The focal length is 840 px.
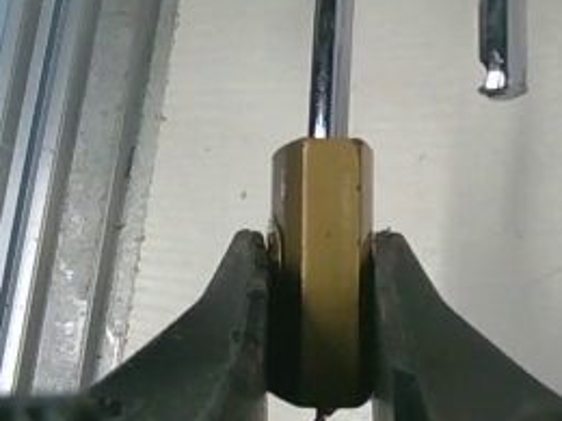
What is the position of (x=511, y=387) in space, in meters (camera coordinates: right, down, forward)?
(0.022, 0.017, 0.081)

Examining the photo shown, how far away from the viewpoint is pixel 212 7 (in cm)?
31.6

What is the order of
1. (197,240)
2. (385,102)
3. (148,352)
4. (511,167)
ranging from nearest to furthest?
(148,352), (511,167), (385,102), (197,240)

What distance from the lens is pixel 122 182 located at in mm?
326

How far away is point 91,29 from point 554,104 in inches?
7.53

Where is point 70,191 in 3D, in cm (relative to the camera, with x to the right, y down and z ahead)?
(-8.2, -0.8, 33.7)

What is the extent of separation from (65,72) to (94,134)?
0.107 ft

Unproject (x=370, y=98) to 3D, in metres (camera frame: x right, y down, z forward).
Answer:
(0.030, -0.038, 0.280)

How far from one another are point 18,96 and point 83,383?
123 mm

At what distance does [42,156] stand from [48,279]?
0.164ft

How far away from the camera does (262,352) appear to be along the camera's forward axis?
9.3 centimetres

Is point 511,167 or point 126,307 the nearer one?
point 511,167

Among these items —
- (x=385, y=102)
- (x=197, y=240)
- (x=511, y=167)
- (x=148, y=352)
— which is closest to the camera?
(x=148, y=352)

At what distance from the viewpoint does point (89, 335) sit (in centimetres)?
32.2

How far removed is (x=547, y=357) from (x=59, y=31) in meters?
0.234

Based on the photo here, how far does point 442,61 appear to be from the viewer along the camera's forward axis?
0.887 feet

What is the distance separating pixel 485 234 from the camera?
25.6 cm

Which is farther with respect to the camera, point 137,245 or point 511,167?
point 137,245

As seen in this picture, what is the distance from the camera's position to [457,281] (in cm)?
25.8

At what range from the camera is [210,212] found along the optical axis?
0.301m

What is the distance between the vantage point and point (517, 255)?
0.821 feet

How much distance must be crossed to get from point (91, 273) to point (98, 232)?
1.6 cm
